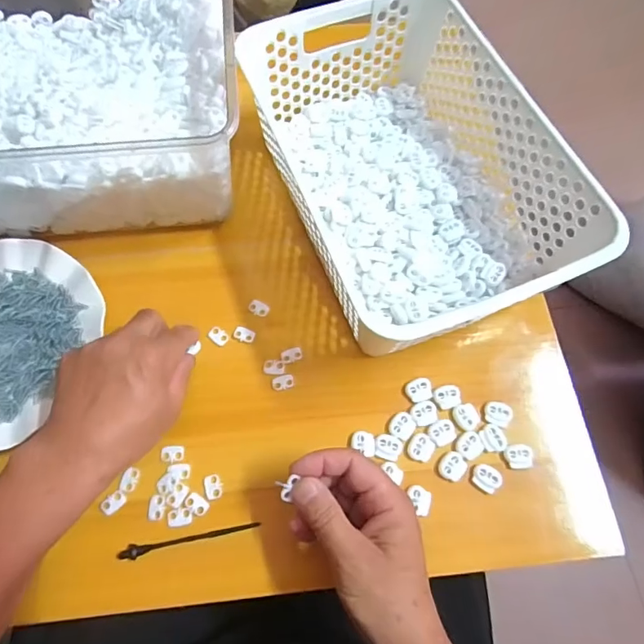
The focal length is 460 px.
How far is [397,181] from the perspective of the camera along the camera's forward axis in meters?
0.437

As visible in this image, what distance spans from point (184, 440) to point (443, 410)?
218 millimetres

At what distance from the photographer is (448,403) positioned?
396 mm

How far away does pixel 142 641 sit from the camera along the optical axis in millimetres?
397

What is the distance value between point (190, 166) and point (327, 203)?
129 millimetres

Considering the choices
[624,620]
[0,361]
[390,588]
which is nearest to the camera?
[390,588]

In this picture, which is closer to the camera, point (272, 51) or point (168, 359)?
point (168, 359)

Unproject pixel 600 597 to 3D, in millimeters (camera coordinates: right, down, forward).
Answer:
(492, 486, 850)

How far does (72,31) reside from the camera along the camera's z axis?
0.483 meters

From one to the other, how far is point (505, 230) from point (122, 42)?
1.425 feet

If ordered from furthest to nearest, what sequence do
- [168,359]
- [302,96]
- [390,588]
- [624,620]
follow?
[624,620] > [302,96] > [168,359] > [390,588]

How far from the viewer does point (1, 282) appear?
412 mm

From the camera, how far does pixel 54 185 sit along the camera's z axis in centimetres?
35.7

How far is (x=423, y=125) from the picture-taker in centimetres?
46.9

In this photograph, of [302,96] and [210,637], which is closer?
[210,637]

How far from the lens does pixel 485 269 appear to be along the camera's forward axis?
1.351 feet

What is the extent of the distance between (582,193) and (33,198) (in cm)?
46.9

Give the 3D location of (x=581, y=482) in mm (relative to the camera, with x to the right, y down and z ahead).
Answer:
(209, 129, 385)

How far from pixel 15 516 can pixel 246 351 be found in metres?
0.200

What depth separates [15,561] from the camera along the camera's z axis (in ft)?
0.900

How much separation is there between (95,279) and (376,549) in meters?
0.319

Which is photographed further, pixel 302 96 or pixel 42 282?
pixel 302 96

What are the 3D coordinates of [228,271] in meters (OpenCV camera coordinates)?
(-0.089, -0.049, 0.439)
